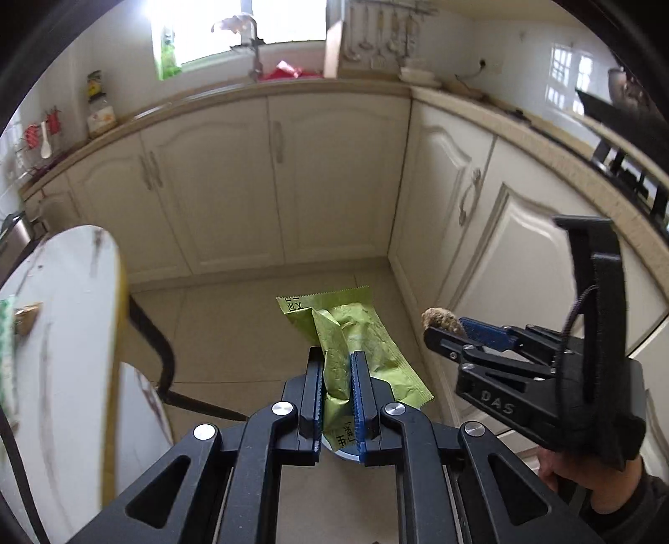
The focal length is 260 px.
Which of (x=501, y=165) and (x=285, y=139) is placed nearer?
(x=501, y=165)

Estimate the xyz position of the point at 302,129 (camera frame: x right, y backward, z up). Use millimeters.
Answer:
(-108, -695, 503)

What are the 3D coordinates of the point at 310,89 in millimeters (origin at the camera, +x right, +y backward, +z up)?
(-77, -597, 594)

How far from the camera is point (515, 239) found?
0.391 meters

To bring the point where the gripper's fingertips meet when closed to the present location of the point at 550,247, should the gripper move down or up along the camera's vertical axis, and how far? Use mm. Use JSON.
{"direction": "up", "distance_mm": 108}

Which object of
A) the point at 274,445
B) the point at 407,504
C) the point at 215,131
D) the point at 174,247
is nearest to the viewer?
the point at 407,504

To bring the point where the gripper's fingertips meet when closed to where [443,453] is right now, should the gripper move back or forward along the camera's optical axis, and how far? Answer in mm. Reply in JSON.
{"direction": "back", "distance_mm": 69}

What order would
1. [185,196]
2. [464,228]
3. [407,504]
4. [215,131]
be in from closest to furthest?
[407,504] → [464,228] → [215,131] → [185,196]

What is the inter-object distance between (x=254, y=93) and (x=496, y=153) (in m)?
0.649

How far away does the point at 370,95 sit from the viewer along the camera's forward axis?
2.077 ft

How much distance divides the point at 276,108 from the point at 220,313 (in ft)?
2.562

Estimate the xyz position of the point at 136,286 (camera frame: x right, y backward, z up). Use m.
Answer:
(-0.966, -1.010, 0.043)

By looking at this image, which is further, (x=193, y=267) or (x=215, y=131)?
(x=193, y=267)

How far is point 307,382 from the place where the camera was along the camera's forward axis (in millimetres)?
94

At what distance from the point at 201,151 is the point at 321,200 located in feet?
1.504

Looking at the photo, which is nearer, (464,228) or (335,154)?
(464,228)

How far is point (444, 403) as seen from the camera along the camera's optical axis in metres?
0.731

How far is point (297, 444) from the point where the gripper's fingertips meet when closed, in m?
0.064

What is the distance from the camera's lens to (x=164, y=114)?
532mm

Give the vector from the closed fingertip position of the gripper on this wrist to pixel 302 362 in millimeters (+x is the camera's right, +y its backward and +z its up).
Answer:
(-117, -748, -193)

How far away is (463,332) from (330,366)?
3.79 inches

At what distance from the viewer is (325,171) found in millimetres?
824

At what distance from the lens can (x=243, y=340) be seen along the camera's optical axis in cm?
92.2

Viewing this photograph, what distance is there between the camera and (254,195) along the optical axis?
842 mm

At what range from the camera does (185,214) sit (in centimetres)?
82.6

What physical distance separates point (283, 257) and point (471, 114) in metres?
0.873

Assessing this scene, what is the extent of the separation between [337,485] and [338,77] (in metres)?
1.264
